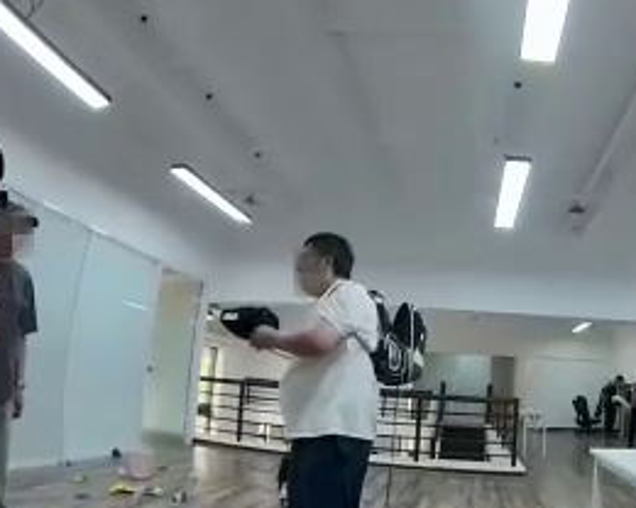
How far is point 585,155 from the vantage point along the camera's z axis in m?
3.284

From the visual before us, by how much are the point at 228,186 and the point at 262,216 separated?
770 millimetres

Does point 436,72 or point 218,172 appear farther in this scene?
point 218,172

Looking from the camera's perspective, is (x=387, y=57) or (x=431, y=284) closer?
(x=387, y=57)

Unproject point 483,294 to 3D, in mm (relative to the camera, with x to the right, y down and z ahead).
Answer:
(2181, 494, 4676)

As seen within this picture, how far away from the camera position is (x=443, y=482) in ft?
11.176

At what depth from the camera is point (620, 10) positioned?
1.890 m

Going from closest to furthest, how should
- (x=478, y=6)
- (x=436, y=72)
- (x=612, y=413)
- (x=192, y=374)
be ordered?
(x=478, y=6)
(x=436, y=72)
(x=612, y=413)
(x=192, y=374)

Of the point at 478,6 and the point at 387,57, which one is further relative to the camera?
the point at 387,57

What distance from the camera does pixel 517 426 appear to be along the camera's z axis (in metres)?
4.224

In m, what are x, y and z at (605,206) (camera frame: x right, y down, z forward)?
(3.440, -0.795, 3.751)

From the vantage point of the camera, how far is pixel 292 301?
567.5 cm

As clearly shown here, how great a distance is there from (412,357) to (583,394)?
464.1 centimetres

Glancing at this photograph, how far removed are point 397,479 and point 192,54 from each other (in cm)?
476.2

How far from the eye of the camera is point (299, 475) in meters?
1.309

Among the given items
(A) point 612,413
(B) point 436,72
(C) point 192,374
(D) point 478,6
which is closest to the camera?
(D) point 478,6

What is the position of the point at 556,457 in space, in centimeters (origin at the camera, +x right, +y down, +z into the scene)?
(317.8, 285.2, 389.4)

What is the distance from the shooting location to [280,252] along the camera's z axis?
5.981 m

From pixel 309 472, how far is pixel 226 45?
3.540 m

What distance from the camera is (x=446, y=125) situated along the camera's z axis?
374.2cm

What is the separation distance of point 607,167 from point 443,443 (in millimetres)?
4252

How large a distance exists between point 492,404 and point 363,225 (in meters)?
3.230

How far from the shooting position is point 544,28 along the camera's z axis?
1.576 meters
